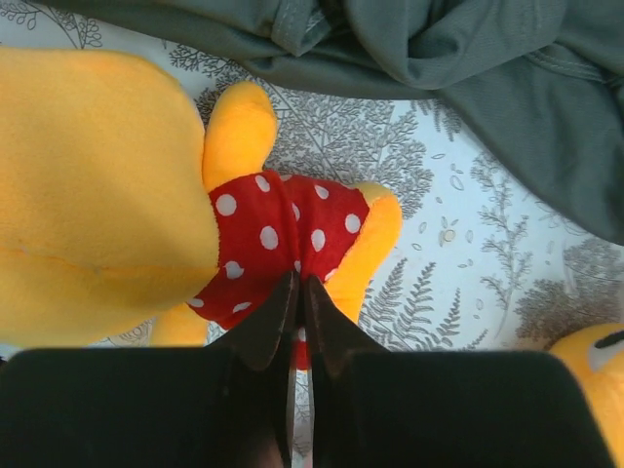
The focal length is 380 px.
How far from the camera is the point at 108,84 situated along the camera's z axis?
130 mm

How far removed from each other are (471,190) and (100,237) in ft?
0.642

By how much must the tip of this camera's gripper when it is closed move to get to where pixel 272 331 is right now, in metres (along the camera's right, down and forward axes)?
(-0.006, 0.004, -0.061)

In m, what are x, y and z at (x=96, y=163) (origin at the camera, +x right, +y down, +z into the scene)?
(-0.070, -0.025, 0.128)

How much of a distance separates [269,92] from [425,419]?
0.593 ft

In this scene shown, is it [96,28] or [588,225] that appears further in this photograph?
[588,225]

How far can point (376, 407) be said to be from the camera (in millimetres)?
33

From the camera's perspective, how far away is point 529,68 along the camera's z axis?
19.2cm

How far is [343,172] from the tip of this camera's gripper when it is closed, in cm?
8.2

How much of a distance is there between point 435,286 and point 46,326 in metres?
0.205

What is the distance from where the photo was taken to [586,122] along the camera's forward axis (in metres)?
0.204

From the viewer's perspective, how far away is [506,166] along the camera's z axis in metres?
0.220

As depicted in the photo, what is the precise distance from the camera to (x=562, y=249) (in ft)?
0.828

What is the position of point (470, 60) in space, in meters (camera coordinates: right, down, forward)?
(0.073, -0.078, 0.167)

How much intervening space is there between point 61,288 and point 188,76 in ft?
0.356

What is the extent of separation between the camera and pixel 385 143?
8.12 inches

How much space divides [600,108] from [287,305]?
208 mm

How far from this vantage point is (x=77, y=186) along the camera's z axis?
0.411 ft

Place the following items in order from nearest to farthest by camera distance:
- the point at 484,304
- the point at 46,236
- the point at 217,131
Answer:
the point at 46,236, the point at 217,131, the point at 484,304

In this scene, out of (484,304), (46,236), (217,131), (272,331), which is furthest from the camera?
(484,304)

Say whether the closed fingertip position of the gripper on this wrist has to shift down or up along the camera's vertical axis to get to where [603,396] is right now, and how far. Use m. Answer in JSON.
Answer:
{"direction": "down", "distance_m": 0.073}

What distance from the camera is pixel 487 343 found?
0.267 m

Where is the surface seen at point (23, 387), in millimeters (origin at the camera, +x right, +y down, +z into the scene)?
(-23, 12, 31)

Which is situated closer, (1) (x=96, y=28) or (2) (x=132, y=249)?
(2) (x=132, y=249)

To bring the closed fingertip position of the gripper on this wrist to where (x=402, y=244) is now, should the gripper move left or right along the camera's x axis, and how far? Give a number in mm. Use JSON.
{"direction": "right", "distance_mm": 60}

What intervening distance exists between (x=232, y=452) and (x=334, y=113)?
17.8cm

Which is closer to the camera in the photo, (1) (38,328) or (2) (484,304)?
(1) (38,328)
